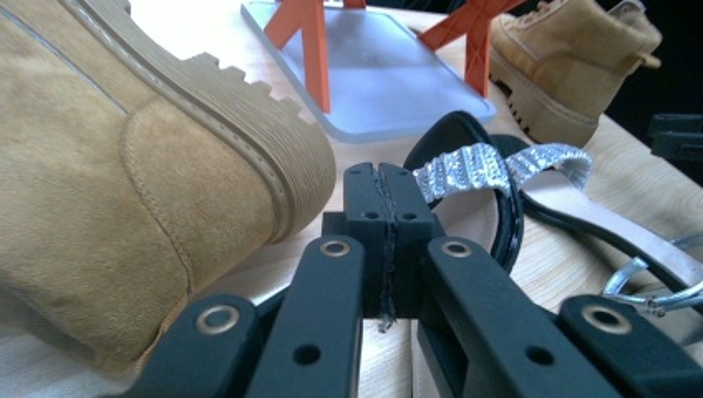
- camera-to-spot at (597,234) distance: 31.1 cm.
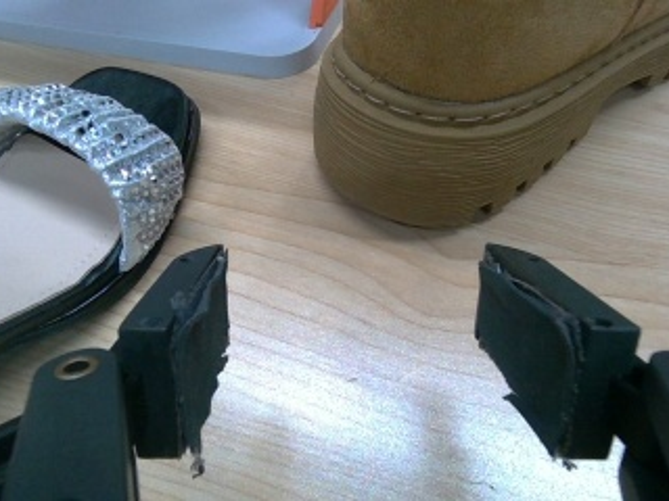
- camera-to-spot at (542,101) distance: 14.4 cm.
